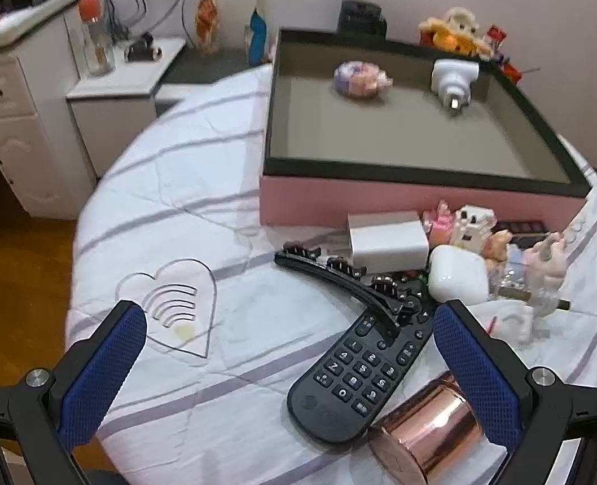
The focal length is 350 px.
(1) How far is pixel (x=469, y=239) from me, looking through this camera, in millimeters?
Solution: 216 mm
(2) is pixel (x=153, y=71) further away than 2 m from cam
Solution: no
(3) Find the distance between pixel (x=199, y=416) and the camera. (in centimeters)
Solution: 16.3 cm
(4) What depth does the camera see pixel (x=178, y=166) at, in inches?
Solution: 10.5 in
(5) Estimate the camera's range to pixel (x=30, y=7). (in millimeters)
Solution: 587 mm
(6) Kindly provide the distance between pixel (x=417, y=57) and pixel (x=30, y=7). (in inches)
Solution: 40.5 in
